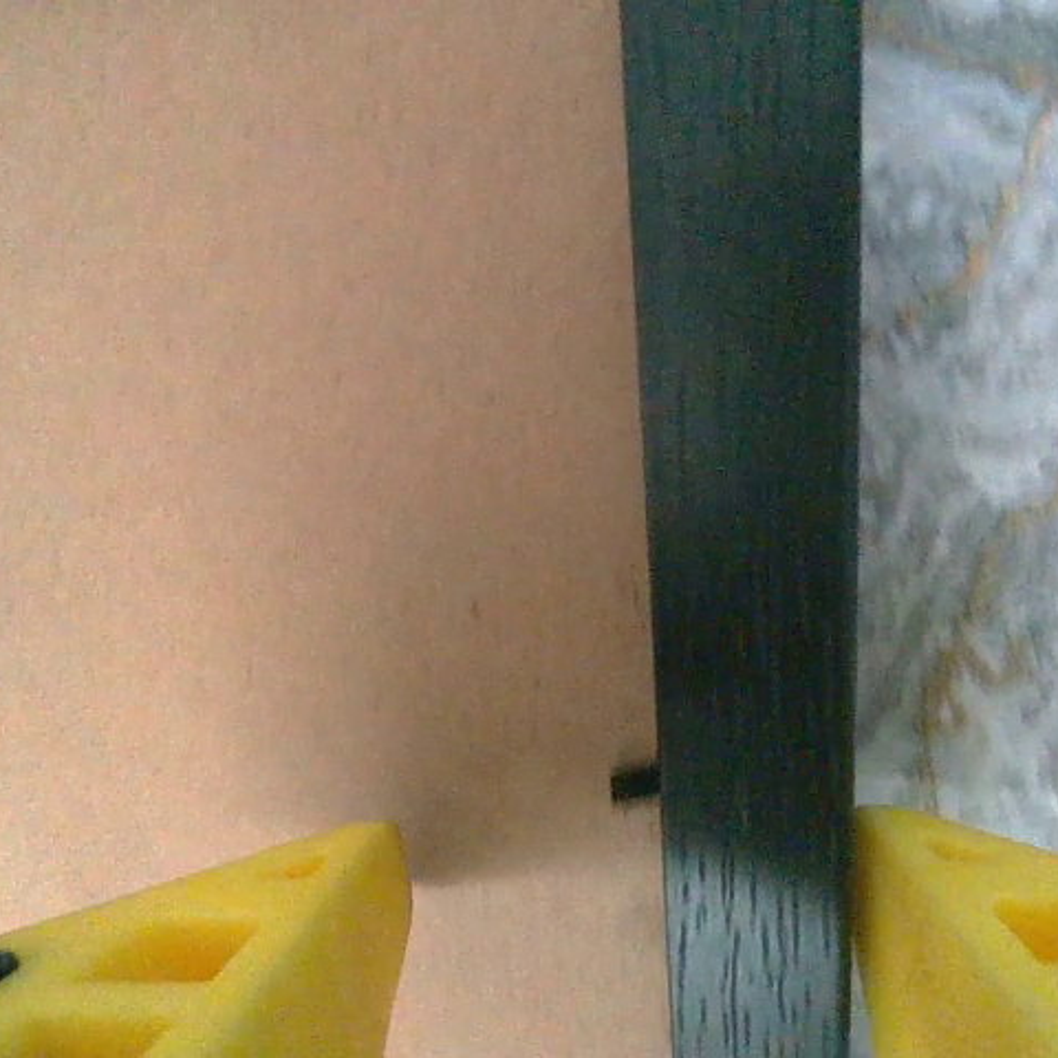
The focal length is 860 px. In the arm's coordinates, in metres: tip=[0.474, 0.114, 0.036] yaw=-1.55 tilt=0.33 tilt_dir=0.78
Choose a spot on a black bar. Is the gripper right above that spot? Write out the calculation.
Black bar: at (739, 89)
Going straight down, the gripper lands at: (648, 792)
Offset right in the picture ≈ 0.012 m
Offset up in the picture ≈ 0.076 m
Picture right, in the arm's axes = (cos(yaw), sin(yaw)) = (cos(-1.55), sin(-1.55)) = (0.021, -1.000)
Picture up, in the arm's axes = (-sin(yaw), cos(yaw)) = (1.000, 0.021)
Move = offset right × picture right + offset up × picture up = 0.012 × (0.021, -1.000) + 0.076 × (1.000, 0.021) = (0.076, -0.010) m
Goal = tip + move = (0.474, 0.114) + (0.076, -0.010) = (0.550, 0.104) m
Length of the move = √(0.076² + (-0.010)²) = 0.077 m
Lined up (within 0.02 m)? 0.077 ≥ 0.02, so no
